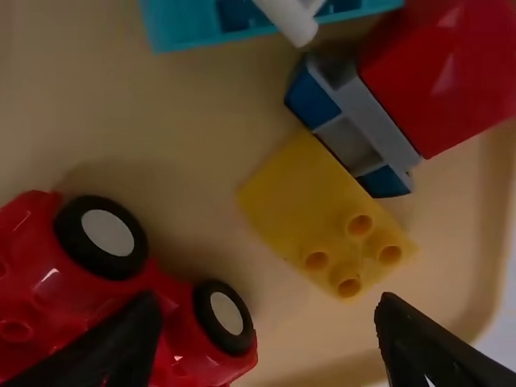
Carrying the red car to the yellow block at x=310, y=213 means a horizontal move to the right in the frame.
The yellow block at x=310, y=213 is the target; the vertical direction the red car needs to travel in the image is up.
